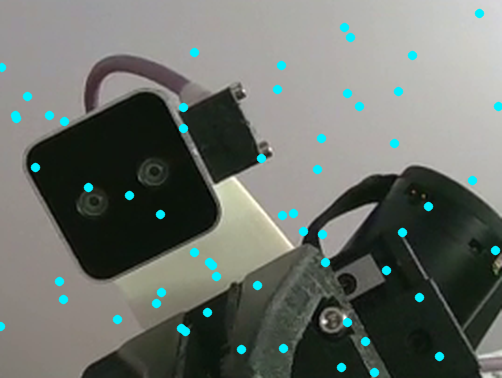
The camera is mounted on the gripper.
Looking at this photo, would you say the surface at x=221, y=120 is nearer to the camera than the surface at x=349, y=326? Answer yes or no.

no

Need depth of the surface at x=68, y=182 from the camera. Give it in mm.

about 196 millimeters

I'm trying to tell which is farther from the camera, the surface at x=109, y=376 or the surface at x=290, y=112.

the surface at x=290, y=112

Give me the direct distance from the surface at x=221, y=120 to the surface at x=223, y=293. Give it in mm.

about 48 millimeters

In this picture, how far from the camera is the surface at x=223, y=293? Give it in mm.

about 193 millimeters

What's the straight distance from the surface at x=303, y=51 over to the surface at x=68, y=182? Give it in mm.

about 606 millimeters

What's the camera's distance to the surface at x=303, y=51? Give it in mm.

about 776 millimeters

